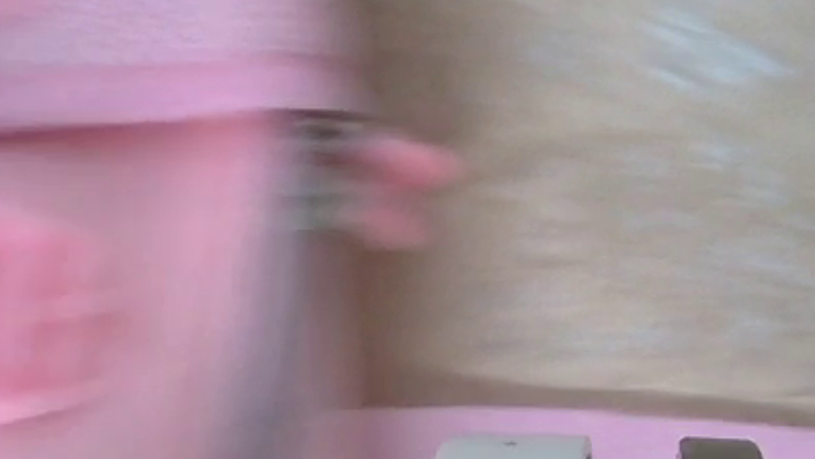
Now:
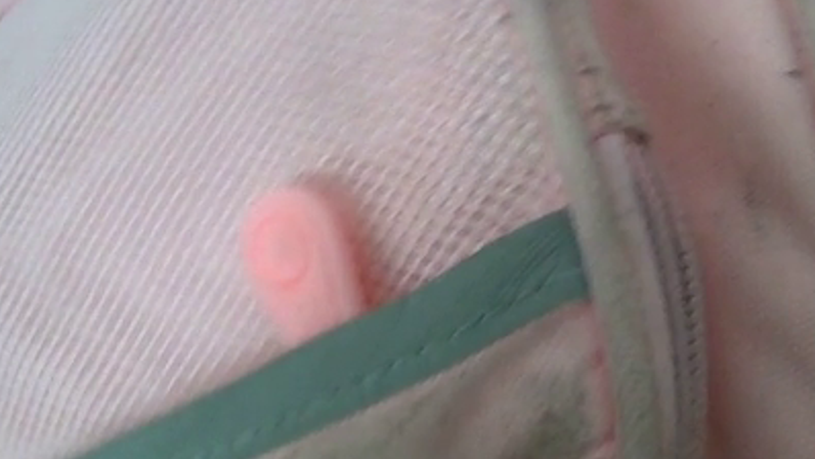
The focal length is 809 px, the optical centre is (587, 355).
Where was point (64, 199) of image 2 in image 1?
out of view
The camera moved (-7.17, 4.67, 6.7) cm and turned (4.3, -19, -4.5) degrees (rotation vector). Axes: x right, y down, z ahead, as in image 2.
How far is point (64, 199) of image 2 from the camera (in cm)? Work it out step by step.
Same point in image 1: out of view, so can't triangulate
Depth by eye ≈ 10.1 cm
